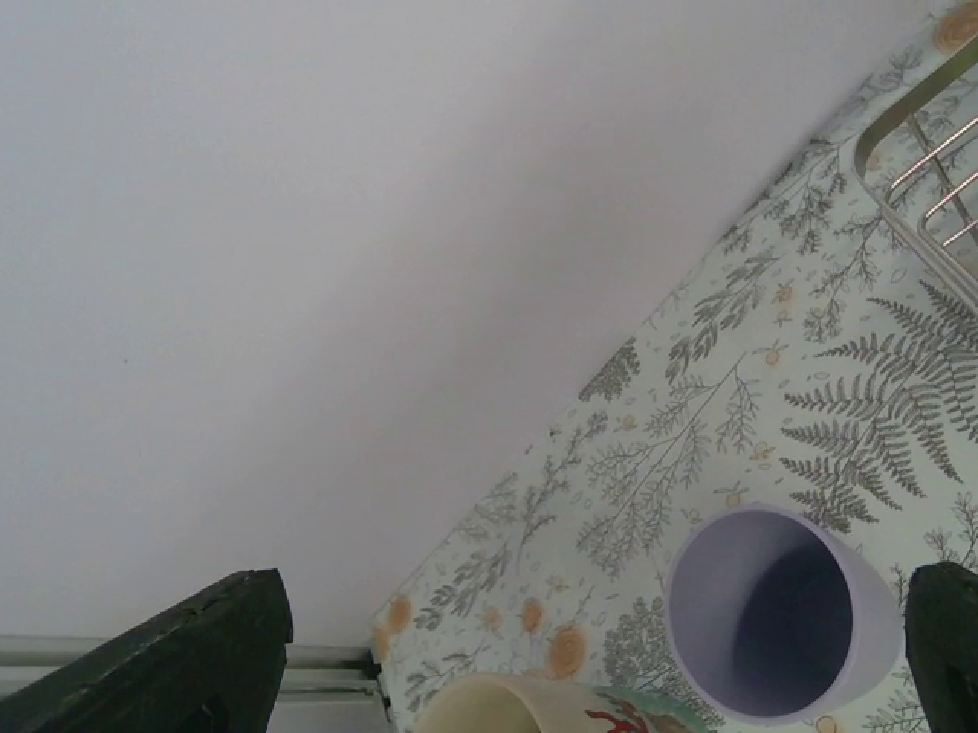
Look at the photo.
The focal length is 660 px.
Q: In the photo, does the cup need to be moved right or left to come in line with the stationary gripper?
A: right
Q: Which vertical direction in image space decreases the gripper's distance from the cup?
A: down
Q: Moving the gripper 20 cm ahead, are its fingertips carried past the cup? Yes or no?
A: yes
